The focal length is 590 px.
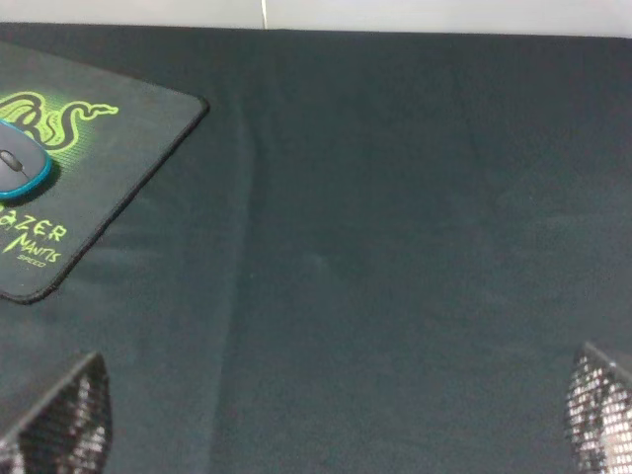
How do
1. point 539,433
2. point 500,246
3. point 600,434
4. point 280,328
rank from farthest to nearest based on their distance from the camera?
1. point 500,246
2. point 280,328
3. point 539,433
4. point 600,434

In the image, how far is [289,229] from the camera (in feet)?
1.510

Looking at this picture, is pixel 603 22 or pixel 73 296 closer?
pixel 73 296

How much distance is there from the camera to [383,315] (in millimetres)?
409

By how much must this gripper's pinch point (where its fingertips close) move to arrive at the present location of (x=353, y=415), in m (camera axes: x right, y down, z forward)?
(0.019, 0.076, 0.245)

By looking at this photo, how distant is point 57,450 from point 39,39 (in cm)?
63.4

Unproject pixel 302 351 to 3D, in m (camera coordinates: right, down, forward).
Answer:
(-0.007, 0.073, 0.394)

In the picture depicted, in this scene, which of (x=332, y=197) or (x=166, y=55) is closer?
(x=332, y=197)

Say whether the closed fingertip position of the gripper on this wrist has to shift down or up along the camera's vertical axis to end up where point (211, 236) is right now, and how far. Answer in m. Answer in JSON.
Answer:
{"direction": "up", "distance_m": 0.034}

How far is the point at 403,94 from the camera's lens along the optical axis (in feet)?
1.852

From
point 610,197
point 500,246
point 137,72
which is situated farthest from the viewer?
point 137,72

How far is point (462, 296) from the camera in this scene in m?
0.417

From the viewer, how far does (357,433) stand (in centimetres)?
35.8

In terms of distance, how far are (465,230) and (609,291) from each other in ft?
0.349

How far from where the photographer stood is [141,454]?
0.353 metres

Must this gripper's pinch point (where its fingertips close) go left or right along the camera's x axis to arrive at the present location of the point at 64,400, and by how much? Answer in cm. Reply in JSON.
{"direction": "left", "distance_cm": 5.0}

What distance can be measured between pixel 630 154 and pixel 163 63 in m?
0.442

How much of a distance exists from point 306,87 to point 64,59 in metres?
0.248

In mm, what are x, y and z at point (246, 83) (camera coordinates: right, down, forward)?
(-66, -153, 581)

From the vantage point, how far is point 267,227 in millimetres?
462

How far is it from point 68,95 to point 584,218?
1.530 ft

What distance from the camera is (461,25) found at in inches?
24.71

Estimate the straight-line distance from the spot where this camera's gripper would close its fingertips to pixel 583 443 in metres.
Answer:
0.050

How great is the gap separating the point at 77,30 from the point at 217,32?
151 mm

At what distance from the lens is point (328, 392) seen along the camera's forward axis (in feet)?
1.230

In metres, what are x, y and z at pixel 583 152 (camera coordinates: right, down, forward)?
(0.227, -0.074, 0.507)

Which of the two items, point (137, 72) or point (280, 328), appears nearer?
point (280, 328)
